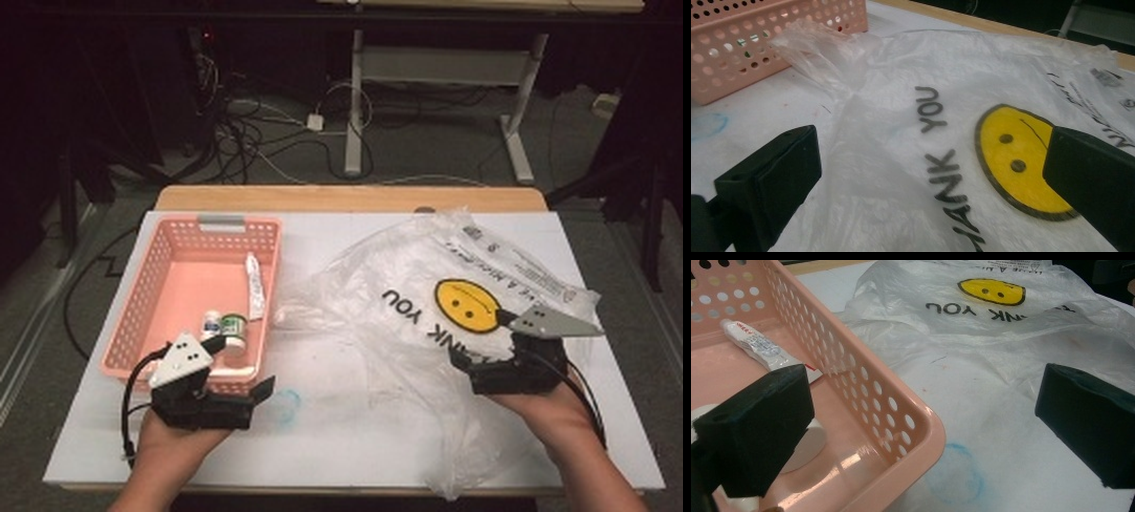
> Compare the depth of the tube at (759, 343) and the spot at (989, 497); which is closer to the camera?
the spot at (989, 497)
> Would the spot at (763, 392) be farther from the viewpoint than the white round container at (808, 446)?
no
> What's the 3D distance the tube at (759, 343) to the white round container at (808, 446)?
approximately 13.6 centimetres
> What's the distance between the spot at (895, 377) and the spot at (763, 392)?
approximately 7.2 centimetres
> distance camera the spot at (744, 347)
approximately 23.1 centimetres
> how far away is the spot at (1000, 329) from the camera in this shot
approximately 31.9 centimetres
> Depth estimate for the spot at (733, 340), please.
approximately 23.4 centimetres
> What's the distance from my viewpoint to the spot at (895, 377)?
approximately 12.5 centimetres
